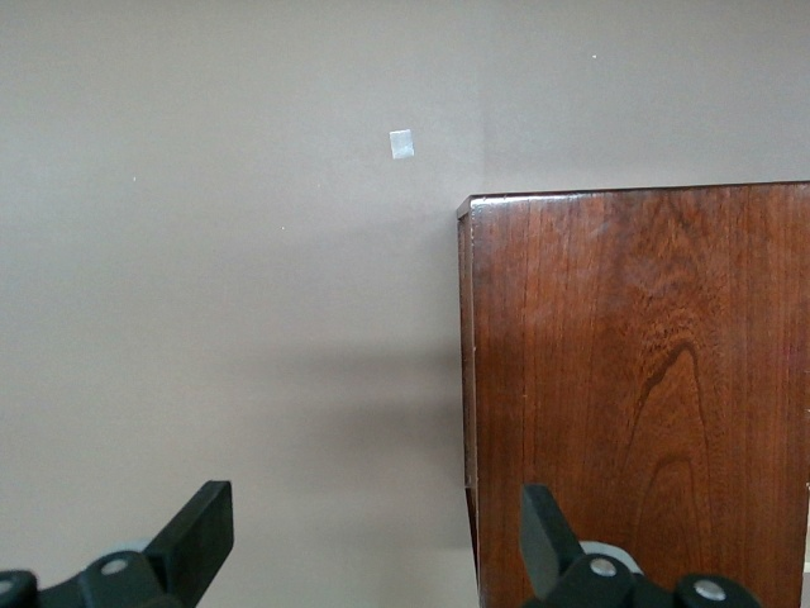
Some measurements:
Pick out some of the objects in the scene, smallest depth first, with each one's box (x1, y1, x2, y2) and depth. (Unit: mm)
1. brown wooden cabinet: [458, 184, 810, 608], 362 mm
2. clear tape piece: [390, 129, 415, 160], 544 mm

